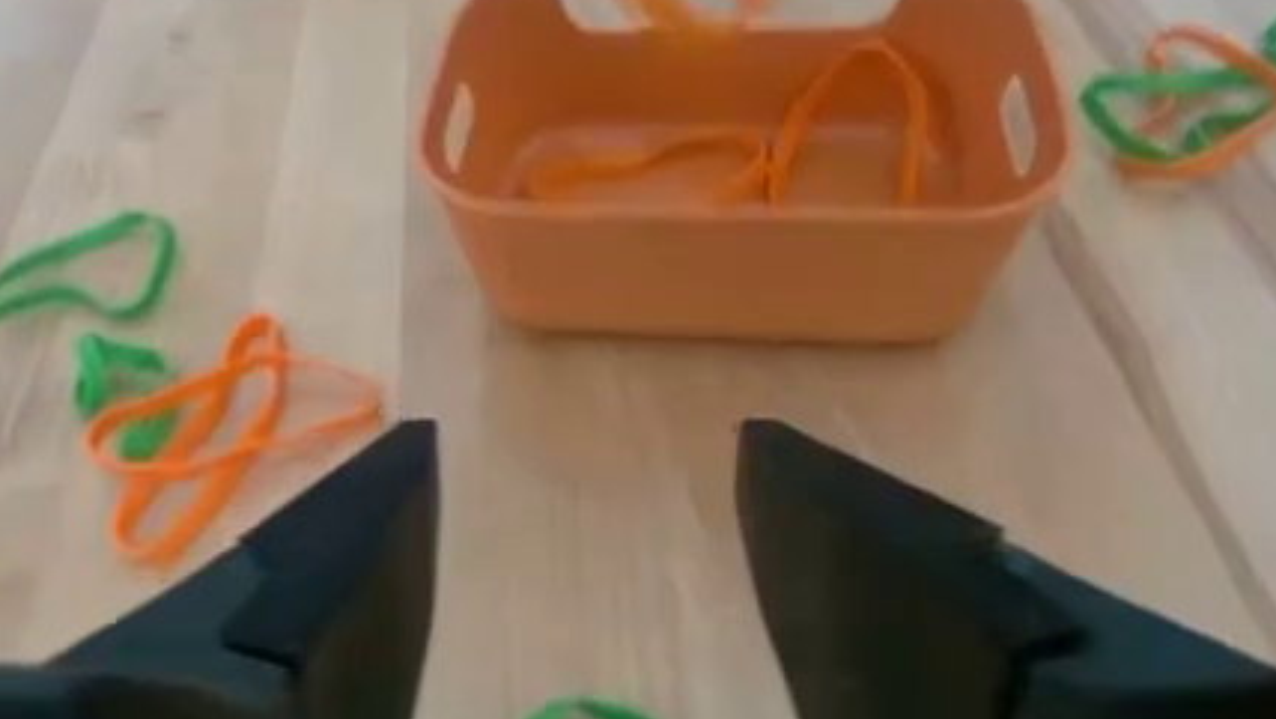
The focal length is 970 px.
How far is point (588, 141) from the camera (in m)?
0.316
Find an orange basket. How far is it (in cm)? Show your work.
Position in the image: (833, 267)
Endpoints: (425, 169), (1069, 147)
Apparent size = √((1069 - 425)² + (169 - 147)²) = 644 px
Actual size ≈ 15.1 cm
Depth = focal length × actual size / apparent size = 970 × 15.1 / 644 = 22.7 cm
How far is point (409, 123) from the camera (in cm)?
34.4
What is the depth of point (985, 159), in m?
0.263
